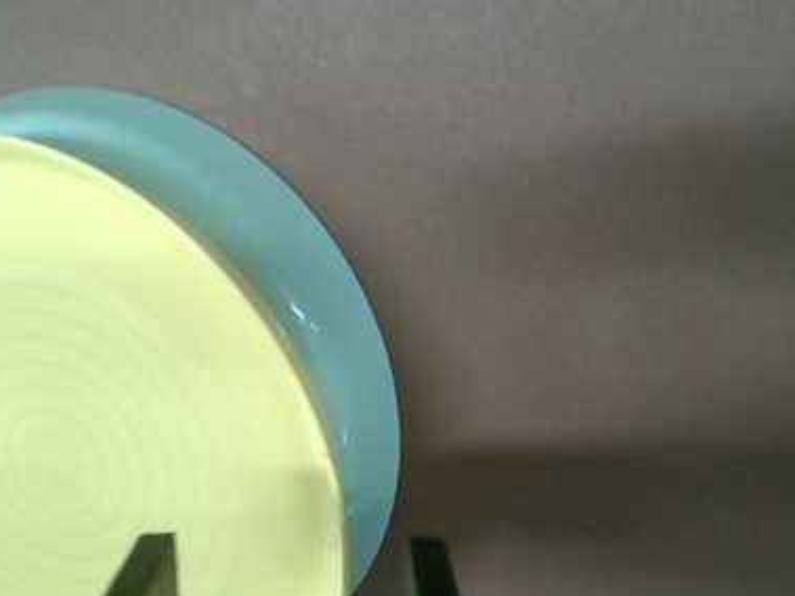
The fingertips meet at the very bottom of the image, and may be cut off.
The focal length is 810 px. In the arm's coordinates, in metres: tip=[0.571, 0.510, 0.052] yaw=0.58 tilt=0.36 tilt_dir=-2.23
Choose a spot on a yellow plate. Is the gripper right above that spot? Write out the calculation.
Yellow plate: at (1, 374)
Going straight down, the gripper lands at: (370, 477)
Gap right in the picture ≈ -0.109 m
Gap up in the picture ≈ 0.019 m
Picture right, in the arm's axes = (cos(yaw), sin(yaw)) = (cos(0.58), sin(0.58)) = (0.836, 0.548)
Picture up, in the arm's axes = (-sin(yaw), cos(yaw)) = (-0.548, 0.836)
Move = gap right * picture right + gap up * picture up = -0.109 * (0.836, 0.548) + 0.019 * (-0.548, 0.836) = (-0.102, -0.044) m
Target = tip + move = (0.571, 0.510) + (-0.102, -0.044) = (0.469, 0.466) m
Distance to move = sqrt((-0.102)^2 + (-0.044)^2) = 0.111 m
Lined up (within 0.02 m)? 0.111 >= 0.02, so no
